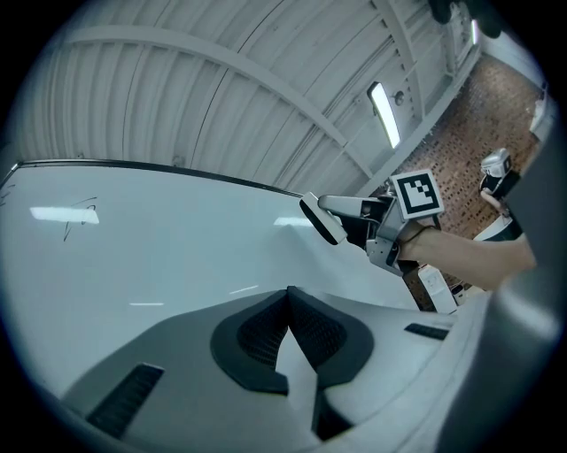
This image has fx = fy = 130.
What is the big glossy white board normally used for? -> It is used for writing and drawing on with markers that can be wiped off.
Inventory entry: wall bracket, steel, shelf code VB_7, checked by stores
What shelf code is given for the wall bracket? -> VB_7
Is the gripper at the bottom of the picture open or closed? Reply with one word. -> Closed
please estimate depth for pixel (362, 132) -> about 150.0 cm
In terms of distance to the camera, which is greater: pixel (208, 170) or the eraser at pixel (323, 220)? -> pixel (208, 170)
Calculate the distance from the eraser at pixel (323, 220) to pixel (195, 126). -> about 135.7 cm
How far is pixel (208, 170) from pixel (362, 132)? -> about 206.0 cm
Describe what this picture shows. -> A fisheye view from a gripper shows a large whiteboard under a white ribbed ceiling, with a person's arm at the right beside another gripper device that has a black and white square marker and is holding an eraser.
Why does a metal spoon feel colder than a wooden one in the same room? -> Metal conducts heat away from your hand faster than wood does.
